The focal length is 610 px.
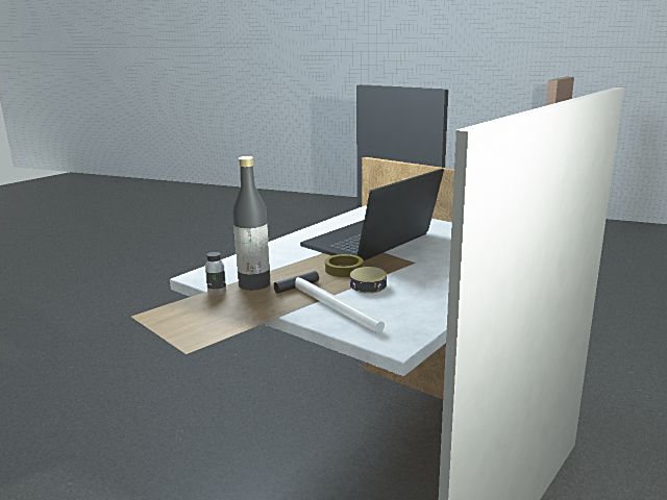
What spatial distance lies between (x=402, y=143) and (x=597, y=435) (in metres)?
1.482

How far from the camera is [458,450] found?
1.092 meters

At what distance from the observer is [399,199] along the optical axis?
61.98 inches

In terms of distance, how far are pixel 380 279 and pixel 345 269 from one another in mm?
124

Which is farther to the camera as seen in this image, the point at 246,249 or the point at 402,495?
the point at 402,495

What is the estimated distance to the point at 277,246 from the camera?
1.701 m

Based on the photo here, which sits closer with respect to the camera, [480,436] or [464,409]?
[464,409]

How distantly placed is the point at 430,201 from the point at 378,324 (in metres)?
0.616

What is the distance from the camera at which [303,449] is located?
1865 mm

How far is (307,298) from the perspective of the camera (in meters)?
1.364

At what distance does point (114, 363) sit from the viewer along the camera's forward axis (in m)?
2.387

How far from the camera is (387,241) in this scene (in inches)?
63.80

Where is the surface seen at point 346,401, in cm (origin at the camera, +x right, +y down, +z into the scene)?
(4.5, 52.3, 210.0)

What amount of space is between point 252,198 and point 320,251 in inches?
13.49

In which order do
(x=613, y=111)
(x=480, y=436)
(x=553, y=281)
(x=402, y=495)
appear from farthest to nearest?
1. (x=402, y=495)
2. (x=613, y=111)
3. (x=553, y=281)
4. (x=480, y=436)

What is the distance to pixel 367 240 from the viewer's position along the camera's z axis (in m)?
1.544

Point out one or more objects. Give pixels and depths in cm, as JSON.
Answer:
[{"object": "bottle", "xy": [250, 232], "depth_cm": 136.6}, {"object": "laptop", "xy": [386, 219], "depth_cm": 156.7}]

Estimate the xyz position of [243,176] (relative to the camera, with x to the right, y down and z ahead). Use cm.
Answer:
(-19.8, -16.2, 134.7)
